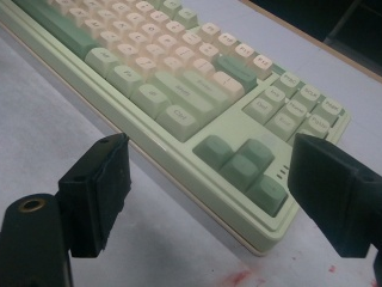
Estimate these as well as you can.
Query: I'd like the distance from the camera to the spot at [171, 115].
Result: 15.4 centimetres.
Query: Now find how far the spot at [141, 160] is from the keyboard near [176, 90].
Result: 5.1 centimetres.
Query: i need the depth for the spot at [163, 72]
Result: 17.7 centimetres.
